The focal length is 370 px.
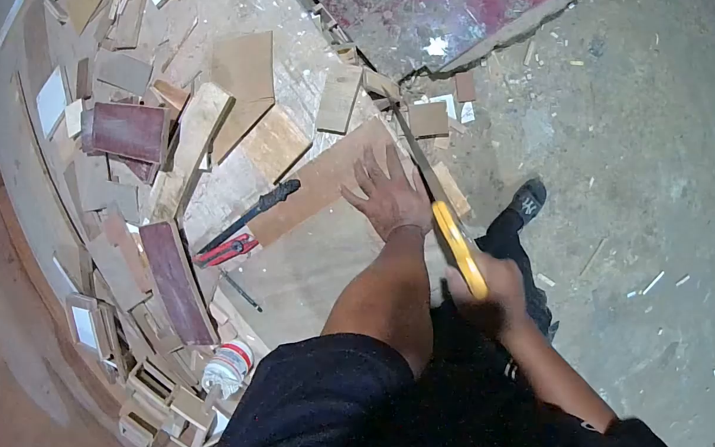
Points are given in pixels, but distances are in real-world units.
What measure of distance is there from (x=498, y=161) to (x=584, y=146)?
35.7cm

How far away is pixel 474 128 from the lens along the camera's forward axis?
1.226 m

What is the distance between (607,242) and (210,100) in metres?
1.492

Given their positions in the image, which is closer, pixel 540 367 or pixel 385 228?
pixel 540 367

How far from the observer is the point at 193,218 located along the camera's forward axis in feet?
2.281

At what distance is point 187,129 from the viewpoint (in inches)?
23.81

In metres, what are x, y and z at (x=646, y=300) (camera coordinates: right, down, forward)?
(1.350, 0.398, 1.306)

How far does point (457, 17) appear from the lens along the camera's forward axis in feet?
3.331

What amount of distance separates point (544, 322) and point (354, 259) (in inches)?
16.97

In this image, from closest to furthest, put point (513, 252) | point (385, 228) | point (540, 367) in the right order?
point (540, 367) → point (385, 228) → point (513, 252)

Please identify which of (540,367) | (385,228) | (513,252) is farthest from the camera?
(513,252)

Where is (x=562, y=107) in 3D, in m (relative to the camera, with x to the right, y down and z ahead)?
(0.742, -0.428, 1.136)

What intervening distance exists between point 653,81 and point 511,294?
135.6 cm

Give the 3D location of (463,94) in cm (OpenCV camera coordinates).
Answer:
(36.4, -45.9, 119.3)

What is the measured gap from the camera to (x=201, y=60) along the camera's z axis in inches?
23.66

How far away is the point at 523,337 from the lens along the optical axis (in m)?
0.397

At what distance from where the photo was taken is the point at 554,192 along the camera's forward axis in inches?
48.44

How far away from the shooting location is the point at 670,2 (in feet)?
2.834

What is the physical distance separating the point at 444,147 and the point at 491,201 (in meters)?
0.272

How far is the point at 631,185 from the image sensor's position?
3.844 feet

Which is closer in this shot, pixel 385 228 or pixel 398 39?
pixel 385 228

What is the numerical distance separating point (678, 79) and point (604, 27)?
17.46 inches

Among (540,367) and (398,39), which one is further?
(398,39)
